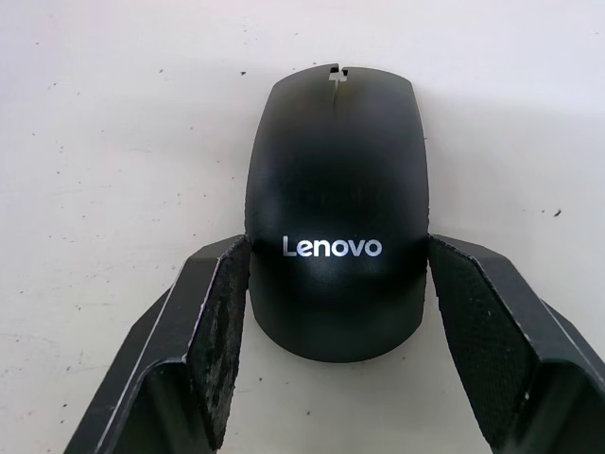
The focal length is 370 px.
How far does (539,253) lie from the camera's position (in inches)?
4.27

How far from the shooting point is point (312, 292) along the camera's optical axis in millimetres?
92

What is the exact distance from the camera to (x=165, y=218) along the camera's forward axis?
0.13 metres

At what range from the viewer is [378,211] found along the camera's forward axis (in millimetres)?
94

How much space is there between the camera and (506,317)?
2.40 inches

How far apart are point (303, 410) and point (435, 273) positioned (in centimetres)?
4.8

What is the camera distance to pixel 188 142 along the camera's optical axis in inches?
5.58

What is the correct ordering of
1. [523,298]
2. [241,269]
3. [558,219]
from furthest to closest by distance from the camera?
[558,219] > [241,269] > [523,298]

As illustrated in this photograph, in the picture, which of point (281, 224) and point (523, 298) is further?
point (281, 224)

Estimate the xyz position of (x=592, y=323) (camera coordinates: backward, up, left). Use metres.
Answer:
(-0.098, -0.026, -0.078)

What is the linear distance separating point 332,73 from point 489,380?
0.10 metres

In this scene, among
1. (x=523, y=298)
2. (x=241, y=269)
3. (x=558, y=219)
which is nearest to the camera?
(x=523, y=298)

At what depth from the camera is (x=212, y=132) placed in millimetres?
143

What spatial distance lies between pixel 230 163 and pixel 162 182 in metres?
0.03

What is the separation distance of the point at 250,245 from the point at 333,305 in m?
0.03

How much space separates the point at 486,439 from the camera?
0.07m

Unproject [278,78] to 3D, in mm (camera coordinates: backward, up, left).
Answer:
(-154, 62, 10)

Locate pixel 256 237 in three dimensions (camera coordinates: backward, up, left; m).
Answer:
(-0.101, -0.003, 0.012)

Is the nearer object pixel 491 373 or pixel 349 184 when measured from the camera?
pixel 491 373

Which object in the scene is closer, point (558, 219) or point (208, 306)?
point (208, 306)

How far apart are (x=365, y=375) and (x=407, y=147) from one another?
2.47 inches

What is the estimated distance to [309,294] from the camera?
0.302 feet

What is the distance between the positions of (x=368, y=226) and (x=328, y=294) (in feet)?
0.06
